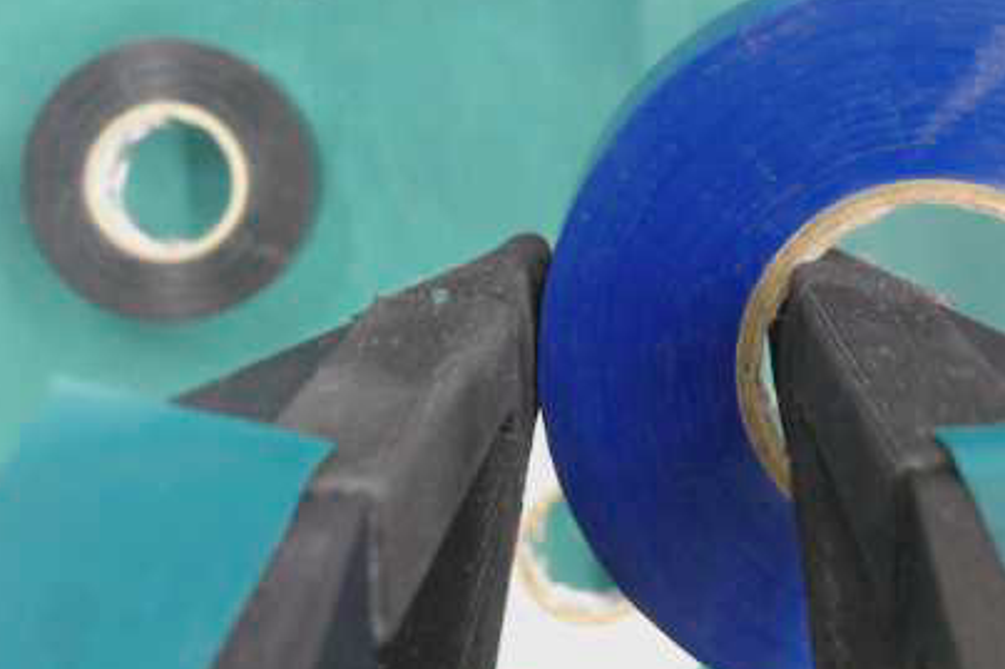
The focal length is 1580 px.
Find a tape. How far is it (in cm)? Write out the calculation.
Position in the image: (140, 88)
Endpoints: (26, 179), (314, 179)
Span in pixels = 314 - 26 = 288 px
Physical span ≈ 6.9 cm
Distance = focal length * physical span / span in pixels = 1580 * 6.9 / 288 = 37.9 cm
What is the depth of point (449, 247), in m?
0.405
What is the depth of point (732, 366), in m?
0.148
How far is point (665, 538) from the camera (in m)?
0.152
